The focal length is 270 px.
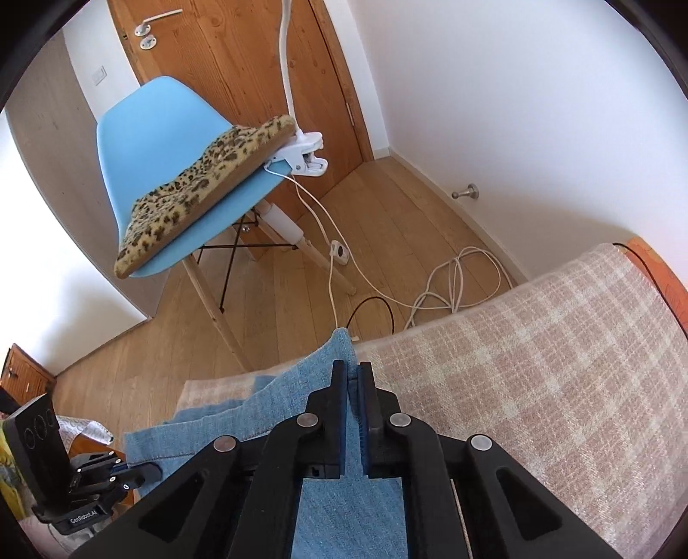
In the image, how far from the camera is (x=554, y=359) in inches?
5.90

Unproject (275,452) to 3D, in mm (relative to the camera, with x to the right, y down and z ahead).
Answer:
(-20, 43, 62)

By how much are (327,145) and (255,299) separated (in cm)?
73.7

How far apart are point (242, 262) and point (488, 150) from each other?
0.93 metres

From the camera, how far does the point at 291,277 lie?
0.86 metres

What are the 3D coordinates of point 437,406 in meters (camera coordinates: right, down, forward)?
(0.060, 0.074, 0.162)

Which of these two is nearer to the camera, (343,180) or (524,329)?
(524,329)

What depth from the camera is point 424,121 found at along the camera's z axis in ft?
2.42

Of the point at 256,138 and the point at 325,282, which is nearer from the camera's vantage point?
the point at 256,138

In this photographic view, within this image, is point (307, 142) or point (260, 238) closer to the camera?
point (307, 142)

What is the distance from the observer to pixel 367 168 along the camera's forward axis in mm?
1205

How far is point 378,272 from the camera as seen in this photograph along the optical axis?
0.76 metres

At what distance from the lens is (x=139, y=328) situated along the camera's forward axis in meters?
1.00

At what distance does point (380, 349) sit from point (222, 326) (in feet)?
1.54

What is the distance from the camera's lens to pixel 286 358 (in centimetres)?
67.3

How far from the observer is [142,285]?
994 millimetres

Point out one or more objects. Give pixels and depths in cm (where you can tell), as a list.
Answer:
- pants (301,387)
- wooden door (241,52)
- leopard cushion (207,172)
- clamped white lamp (305,155): 39.8 cm
- blue chair (172,142): 49.6 cm

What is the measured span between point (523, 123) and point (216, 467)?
0.59 metres
